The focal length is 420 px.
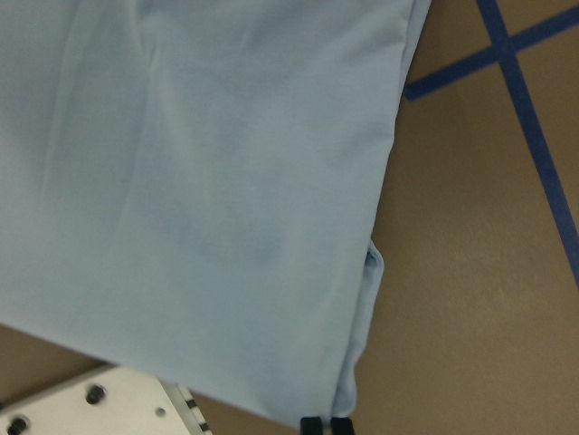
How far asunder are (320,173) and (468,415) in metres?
0.190

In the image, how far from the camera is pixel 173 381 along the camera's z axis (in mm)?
252

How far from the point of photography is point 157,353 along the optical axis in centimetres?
25.1

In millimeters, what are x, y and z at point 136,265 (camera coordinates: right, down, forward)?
(-92, 29, 249)

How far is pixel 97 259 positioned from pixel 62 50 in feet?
0.400

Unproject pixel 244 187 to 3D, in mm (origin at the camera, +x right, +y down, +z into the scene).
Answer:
(-26, -17, 239)

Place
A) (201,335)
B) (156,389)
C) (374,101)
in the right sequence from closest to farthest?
(374,101) < (201,335) < (156,389)

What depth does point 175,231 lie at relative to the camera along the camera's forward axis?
0.247 m

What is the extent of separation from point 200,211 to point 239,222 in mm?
24

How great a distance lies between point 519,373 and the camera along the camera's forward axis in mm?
269

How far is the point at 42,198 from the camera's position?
9.87 inches

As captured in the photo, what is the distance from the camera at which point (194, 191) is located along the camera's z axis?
0.242m

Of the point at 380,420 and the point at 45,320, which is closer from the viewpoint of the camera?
the point at 45,320

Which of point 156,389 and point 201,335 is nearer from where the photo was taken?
point 201,335

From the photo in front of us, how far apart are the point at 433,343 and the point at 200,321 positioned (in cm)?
14.8

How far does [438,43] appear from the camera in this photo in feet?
0.771

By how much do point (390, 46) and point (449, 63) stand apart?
0.038 meters

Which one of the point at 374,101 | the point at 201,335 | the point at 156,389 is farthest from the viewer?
the point at 156,389

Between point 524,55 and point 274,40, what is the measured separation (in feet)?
0.460

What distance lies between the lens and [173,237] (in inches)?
9.72

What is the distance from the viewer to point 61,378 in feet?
0.915

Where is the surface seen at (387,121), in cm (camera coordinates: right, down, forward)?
(5.3, -5.1, 22.7)

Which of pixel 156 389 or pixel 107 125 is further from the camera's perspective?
pixel 156 389
